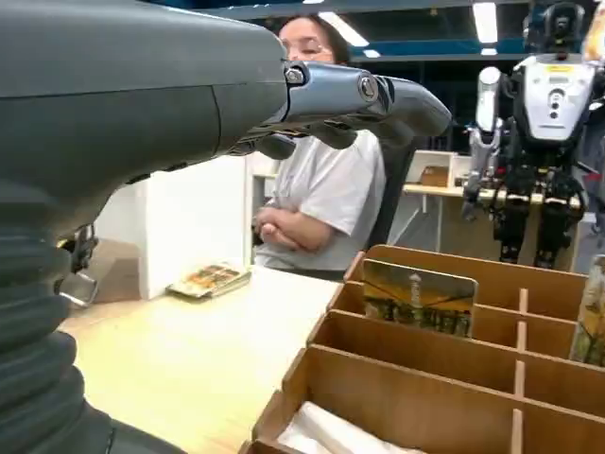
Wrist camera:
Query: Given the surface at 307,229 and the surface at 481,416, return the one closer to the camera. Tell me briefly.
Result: I'd say the surface at 481,416.
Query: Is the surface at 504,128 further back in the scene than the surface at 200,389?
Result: yes
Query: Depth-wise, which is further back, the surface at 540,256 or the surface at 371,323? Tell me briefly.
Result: The farther one is the surface at 540,256.
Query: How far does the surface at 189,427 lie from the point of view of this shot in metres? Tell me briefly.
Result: I'd estimate 0.307 metres.
